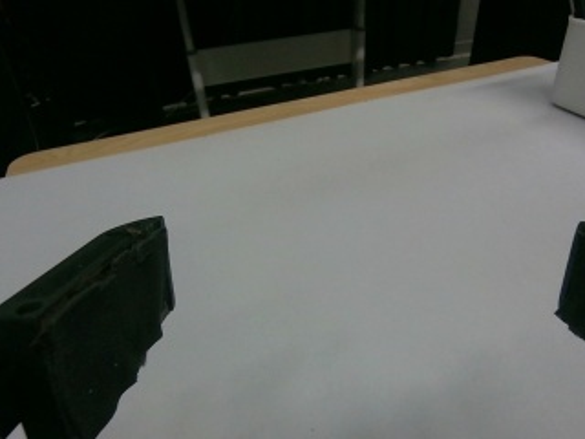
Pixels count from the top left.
Query: The spot at pixel [249, 55] or the spot at pixel [256, 288], which one's closer?
Result: The spot at pixel [256, 288].
Query: Could you tell me how far apart the spot at pixel [143, 145] and the spot at pixel [249, 55] really are, in mm?
Result: 1380 mm.
Query: the depth at the spot at pixel [474, 353], in mm?
Result: 200 mm.
Query: Guess how far the spot at pixel [143, 145] is from the lens. I need it in mm.
Result: 464 mm.
